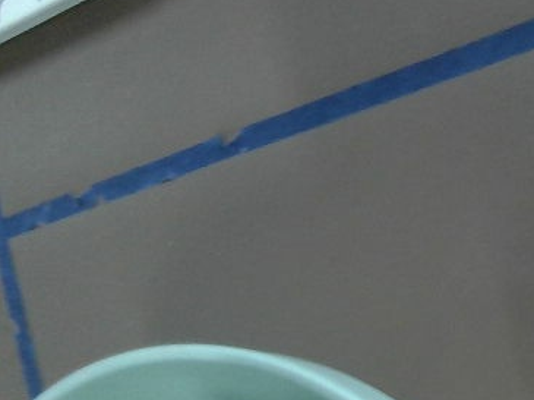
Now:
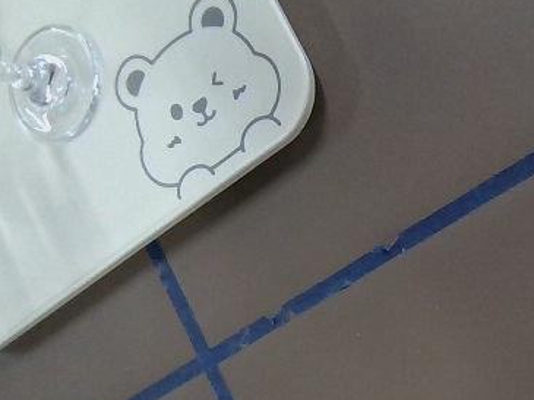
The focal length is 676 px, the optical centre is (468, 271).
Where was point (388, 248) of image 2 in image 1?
[226, 143]
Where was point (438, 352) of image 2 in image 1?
[260, 288]
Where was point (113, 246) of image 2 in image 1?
out of view
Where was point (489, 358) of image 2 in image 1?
[318, 310]
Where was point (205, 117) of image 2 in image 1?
out of view
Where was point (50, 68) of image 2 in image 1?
out of view
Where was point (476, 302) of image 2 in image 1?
[317, 237]
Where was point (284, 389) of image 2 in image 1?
[77, 288]
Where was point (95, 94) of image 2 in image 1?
out of view
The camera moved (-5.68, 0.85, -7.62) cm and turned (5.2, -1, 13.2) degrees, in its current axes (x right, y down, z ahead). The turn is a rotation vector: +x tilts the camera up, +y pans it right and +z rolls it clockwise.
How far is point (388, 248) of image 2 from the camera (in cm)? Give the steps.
Match in image 1: (226, 143)
Lens distortion: small
Corrected for the turn = (226, 143) rotated by (-5.2, 1, -13.2) degrees = (226, 262)
Disparity in x = 226 - 388 = -162 px
Pixels from centre = 226 - 468 = -242 px
Depth = (focal length * move right - pixels from centre * move ahead) / disparity = (676 * (-5.68) - (-242) * (-7.62)) / (-162) = (-3839.68 - 1844.04) / (-162) = -5683.72 / (-162) = 35.1 cm
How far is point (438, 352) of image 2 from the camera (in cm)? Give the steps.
Match in image 1: (260, 288)
Lens distortion: small
Corrected for the turn = (260, 288) rotated by (-5.2, 1, -13.2) degrees = (287, 395)
Disparity in x = 287 - 438 = -151 px
Pixels from centre = 287 - 468 = -181 px
Depth = (focal length * move right - pixels from centre * move ahead) / disparity = (676 * (-5.68) - (-181) * (-7.62)) / (-151) = (-3839.68 - 1379.22) / (-151) = -5218.9 / (-151) = 34.6 cm
